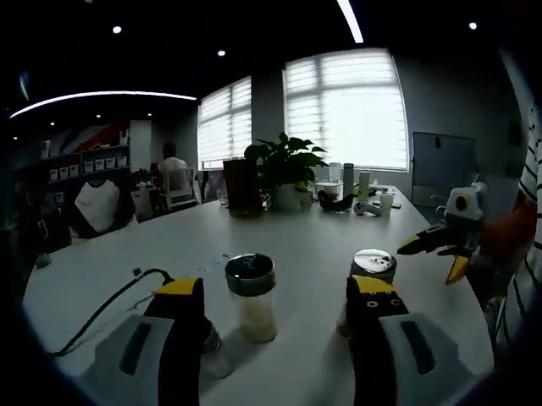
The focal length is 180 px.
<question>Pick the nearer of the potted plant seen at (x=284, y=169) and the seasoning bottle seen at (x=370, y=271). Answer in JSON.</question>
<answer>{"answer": "seasoning bottle"}</answer>
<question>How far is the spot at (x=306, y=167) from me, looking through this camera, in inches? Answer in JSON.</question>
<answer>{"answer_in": 32.4}</answer>
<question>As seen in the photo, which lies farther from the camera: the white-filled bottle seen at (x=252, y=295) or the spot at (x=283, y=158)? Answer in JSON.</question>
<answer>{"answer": "spot at (x=283, y=158)"}</answer>
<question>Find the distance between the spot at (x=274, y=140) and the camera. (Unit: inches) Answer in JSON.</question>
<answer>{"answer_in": 104.6}</answer>
